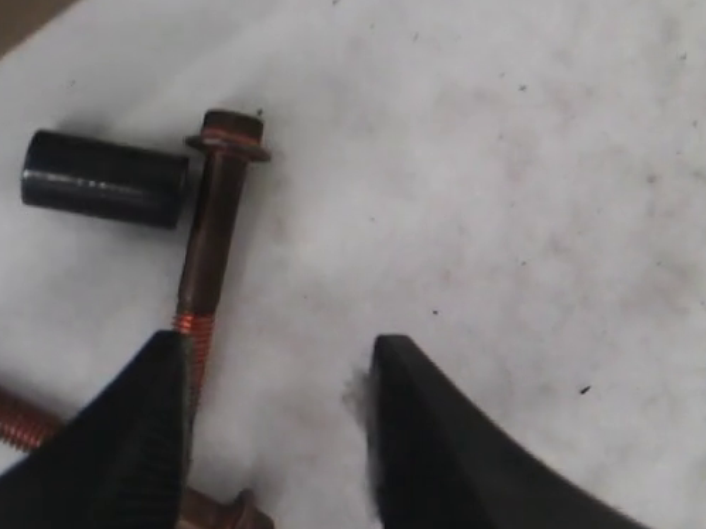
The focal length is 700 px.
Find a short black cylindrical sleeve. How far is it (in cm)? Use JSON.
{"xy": [102, 180], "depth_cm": 15.2}
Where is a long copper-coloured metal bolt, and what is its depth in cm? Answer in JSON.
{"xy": [212, 218], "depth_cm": 15.9}
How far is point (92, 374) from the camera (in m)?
0.162
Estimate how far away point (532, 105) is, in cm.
19.0
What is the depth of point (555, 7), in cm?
19.5
